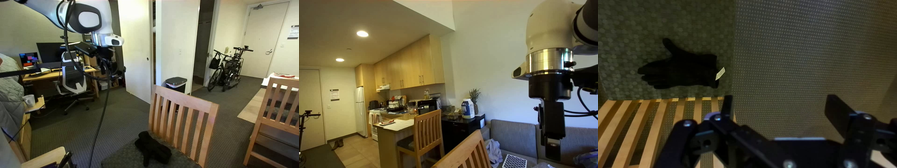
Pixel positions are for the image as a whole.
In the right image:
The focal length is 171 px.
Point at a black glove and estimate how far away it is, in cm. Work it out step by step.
Position in the image: (684, 69)
Edge pixels: (646, 63), (716, 62)
Apparent size = √((716 − 646)² + (63 − 62)²) = 70 px
Real size ≈ 22.6 cm
Distance from the camera = focal length × real size ÷ apparent size = 171 × 22.6 ÷ 70 = 55.2 cm
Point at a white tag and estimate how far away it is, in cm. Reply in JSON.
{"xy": [720, 73], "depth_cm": 62.7}
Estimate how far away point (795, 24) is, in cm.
134.6
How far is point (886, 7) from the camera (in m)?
1.463
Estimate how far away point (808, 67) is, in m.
1.551
